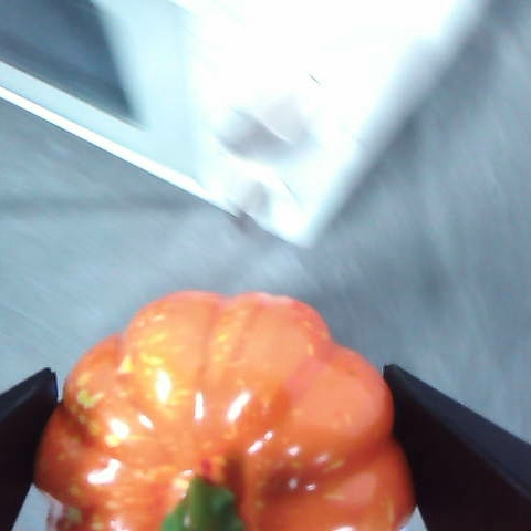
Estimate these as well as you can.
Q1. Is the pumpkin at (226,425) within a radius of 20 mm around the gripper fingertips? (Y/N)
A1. N.

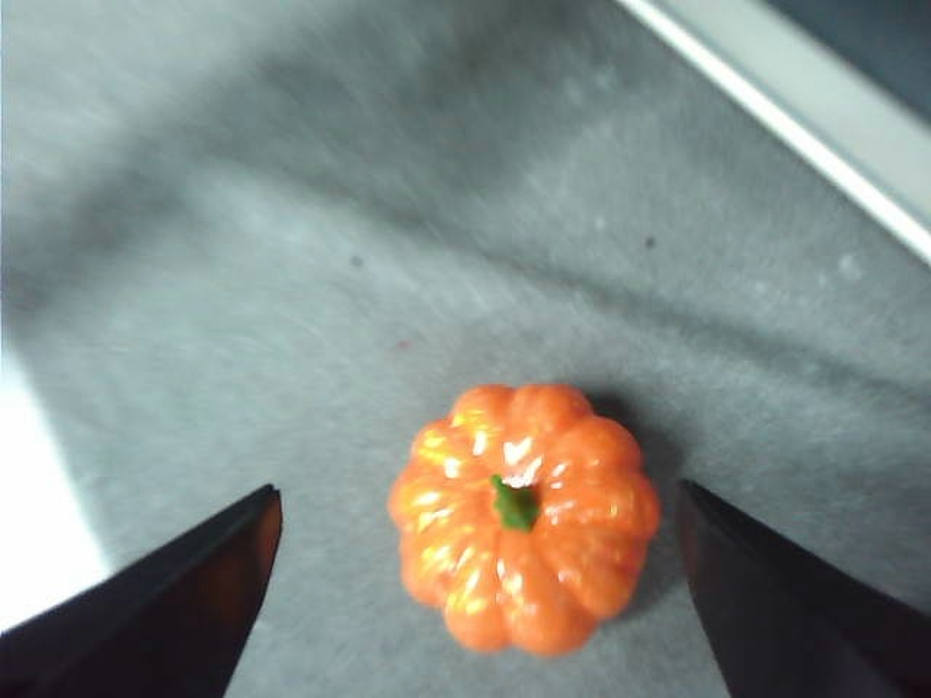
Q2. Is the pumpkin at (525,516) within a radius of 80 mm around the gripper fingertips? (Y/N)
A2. Y.

